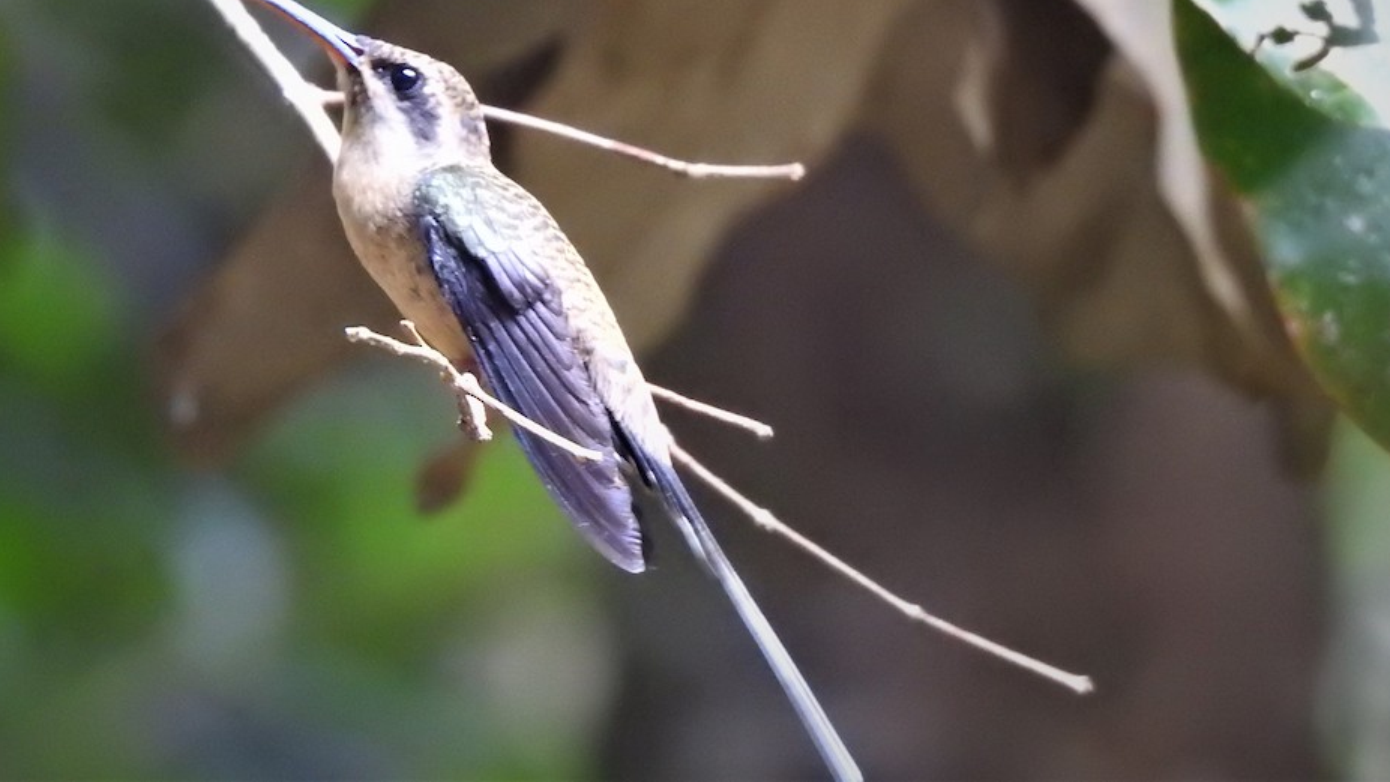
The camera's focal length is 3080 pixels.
- The thin bare branch at column 623, row 146: more than 10 inches from the lens or not? Return a boolean.
- true
- The hummingbird at column 505, row 302: more than 11 inches from the lens or not? Return a boolean.
- true
- The surface at column 261, row 282: more than 30 inches from the lens or not? Return a boolean.
- false
